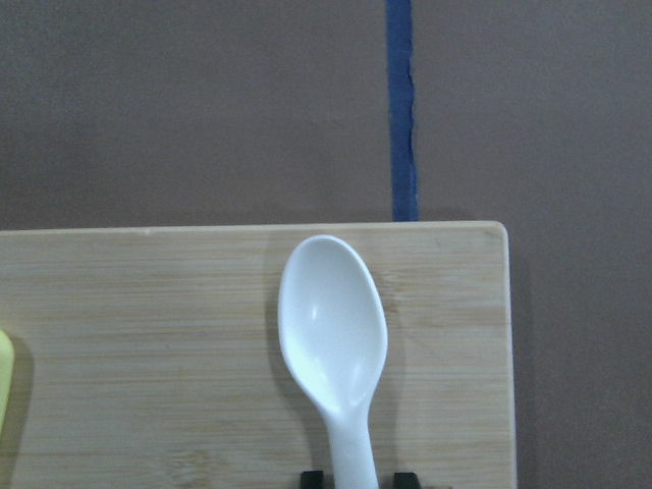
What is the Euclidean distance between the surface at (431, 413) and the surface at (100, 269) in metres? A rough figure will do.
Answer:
0.12 metres
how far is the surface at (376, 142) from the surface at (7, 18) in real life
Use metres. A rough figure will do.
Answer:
0.15 metres
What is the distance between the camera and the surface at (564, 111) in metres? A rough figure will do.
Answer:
0.18 metres
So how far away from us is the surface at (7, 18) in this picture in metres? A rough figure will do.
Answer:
0.18 metres
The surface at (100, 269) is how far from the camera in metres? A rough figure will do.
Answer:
0.16 metres
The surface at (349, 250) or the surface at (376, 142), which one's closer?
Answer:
the surface at (349, 250)
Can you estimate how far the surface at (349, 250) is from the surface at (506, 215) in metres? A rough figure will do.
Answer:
0.07 metres
